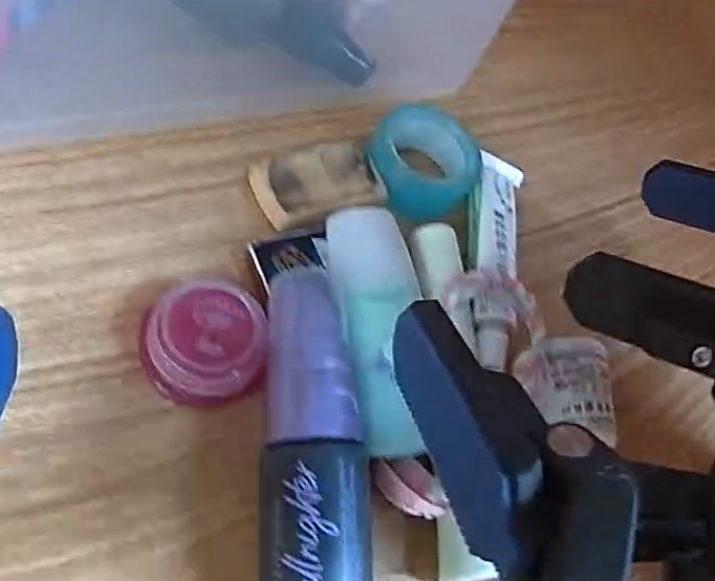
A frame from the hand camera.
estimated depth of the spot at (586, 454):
3.2 inches
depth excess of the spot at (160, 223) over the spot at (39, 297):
1.0 inches
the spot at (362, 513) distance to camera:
5.4 inches
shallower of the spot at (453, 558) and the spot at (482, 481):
The spot at (482, 481)
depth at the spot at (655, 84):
13.0 inches
